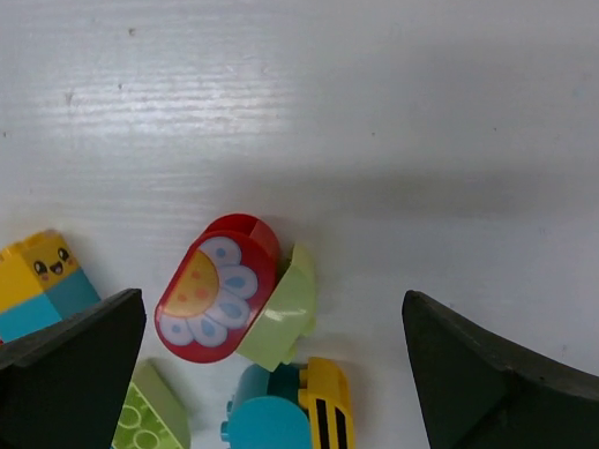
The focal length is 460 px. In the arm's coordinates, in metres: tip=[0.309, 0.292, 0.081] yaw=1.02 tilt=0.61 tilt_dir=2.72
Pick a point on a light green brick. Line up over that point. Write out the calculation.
Light green brick: at (152, 433)
Going straight down, the gripper lands at: (283, 268)
Error right in the picture ≈ -0.065 m
Error up in the picture ≈ -0.089 m
Picture right, in the arm's axes = (cos(yaw), sin(yaw)) = (cos(1.02), sin(1.02)) = (0.523, 0.852)
Picture up, in the arm's axes = (-sin(yaw), cos(yaw)) = (-0.852, 0.523)
Move = error right × picture right + error up × picture up = -0.065 × (0.523, 0.852) + (-0.089) × (-0.852, 0.523) = (0.042, -0.102) m
Target = tip + move = (0.309, 0.292) + (0.042, -0.102) = (0.351, 0.190) m
Distance to move = √(0.042² + (-0.102)²) = 0.110 m
Already lined up (within 0.02 m)? 0.110 ≥ 0.02, so no
